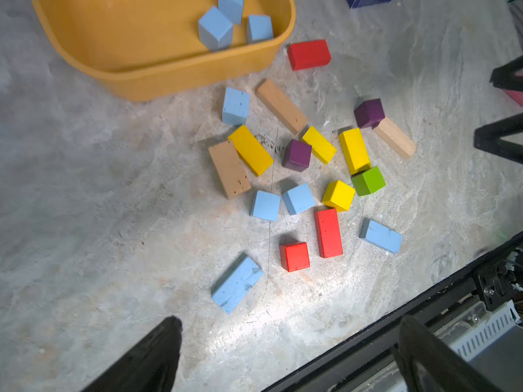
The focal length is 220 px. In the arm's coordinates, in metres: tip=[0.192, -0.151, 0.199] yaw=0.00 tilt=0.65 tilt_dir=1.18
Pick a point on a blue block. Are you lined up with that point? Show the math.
Blue block: pixel (246, 275)
Where the gripper would land if lowered straight down: (248, 262)
Gap right in the picture: about -0.003 m
Gap up in the picture: about -0.014 m
Picture right, in the arm's axes = (cos(yaw), sin(yaw)) = (cos(0.00), sin(0.00)) = (1.000, 0.000)
Picture up, in the arm's axes = (-sin(yaw), cos(yaw)) = (0.000, 1.000)
Move = gap right * picture right + gap up * picture up = -0.003 * (1.000, 0.000) + (-0.014) * (0.000, 1.000) = (-0.003, -0.014) m
New position = tip + move = (0.192, -0.151) + (-0.003, -0.014) = (0.189, -0.165) m
Distance to move = sqrt((-0.003)^2 + (-0.014)^2) = 0.014 m
Lined up (within 0.02 m)? 0.014 < 0.02, so yes
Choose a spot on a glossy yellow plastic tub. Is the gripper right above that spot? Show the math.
Glossy yellow plastic tub: pixel (130, 42)
Where the gripper would land if lowered straight down: (248, 262)
Gap right in the picture: about -0.144 m
Gap up in the picture: about 0.246 m
Picture right, in the arm's axes = (cos(yaw), sin(yaw)) = (cos(0.00), sin(0.00)) = (1.000, 0.000)
Picture up, in the arm's axes = (-sin(yaw), cos(yaw)) = (0.000, 1.000)
Move = gap right * picture right + gap up * picture up = -0.144 * (1.000, 0.000) + 0.246 * (0.000, 1.000) = (-0.144, 0.246) m
New position = tip + move = (0.192, -0.151) + (-0.144, 0.246) = (0.048, 0.095) m
Distance to move = sqrt((-0.144)^2 + 0.246^2) = 0.285 m
Lined up (within 0.02 m)? 0.285 >= 0.02, so no
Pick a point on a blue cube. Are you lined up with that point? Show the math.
Blue cube: pixel (215, 26)
Where the gripper would land if lowered straight down: (248, 262)
Gap right in the picture: about -0.046 m
Gap up in the picture: about 0.264 m
Picture right, in the arm's axes = (cos(yaw), sin(yaw)) = (cos(0.00), sin(0.00)) = (1.000, 0.000)
Picture up, in the arm's axes = (-sin(yaw), cos(yaw)) = (0.000, 1.000)
Move = gap right * picture right + gap up * picture up = -0.046 * (1.000, 0.000) + 0.264 * (0.000, 1.000) = (-0.046, 0.264) m
New position = tip + move = (0.192, -0.151) + (-0.046, 0.264) = (0.146, 0.113) m
Distance to move = sqrt((-0.046)^2 + 0.264^2) = 0.268 m
Lined up (within 0.02 m)? 0.268 >= 0.02, so no
